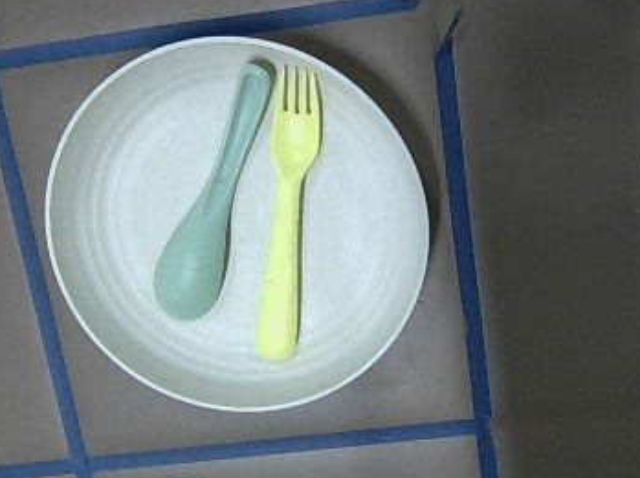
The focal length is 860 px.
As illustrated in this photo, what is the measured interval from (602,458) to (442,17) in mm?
274

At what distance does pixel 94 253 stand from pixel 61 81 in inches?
3.81

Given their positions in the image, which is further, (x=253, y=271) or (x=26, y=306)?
(x=26, y=306)

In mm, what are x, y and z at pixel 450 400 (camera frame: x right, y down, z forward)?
(77, 95, 504)

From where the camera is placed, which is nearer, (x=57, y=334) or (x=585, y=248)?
(x=585, y=248)

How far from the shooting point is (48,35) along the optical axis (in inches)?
18.72

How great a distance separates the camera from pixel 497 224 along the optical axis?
47.1 centimetres

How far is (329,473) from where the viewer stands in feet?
1.735

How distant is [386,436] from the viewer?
1.693ft

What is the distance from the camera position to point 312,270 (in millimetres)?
486

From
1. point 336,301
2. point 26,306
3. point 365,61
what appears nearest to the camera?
point 365,61

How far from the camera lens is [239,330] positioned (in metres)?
0.503

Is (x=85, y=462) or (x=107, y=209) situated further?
(x=85, y=462)

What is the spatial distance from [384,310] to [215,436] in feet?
0.462

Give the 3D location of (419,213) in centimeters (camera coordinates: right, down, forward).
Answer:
(5.3, -1.4, 45.7)

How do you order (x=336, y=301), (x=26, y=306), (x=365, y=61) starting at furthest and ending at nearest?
(x=26, y=306) > (x=336, y=301) > (x=365, y=61)

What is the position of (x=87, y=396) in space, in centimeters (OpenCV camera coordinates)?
(-14.1, 9.6, 53.6)

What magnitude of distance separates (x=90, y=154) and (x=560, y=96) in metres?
0.252

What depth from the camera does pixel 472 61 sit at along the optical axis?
448 millimetres

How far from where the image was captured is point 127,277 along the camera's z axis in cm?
49.9

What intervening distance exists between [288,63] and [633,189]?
19.6 centimetres

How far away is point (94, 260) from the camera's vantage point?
1.609 feet

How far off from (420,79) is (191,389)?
22.2cm
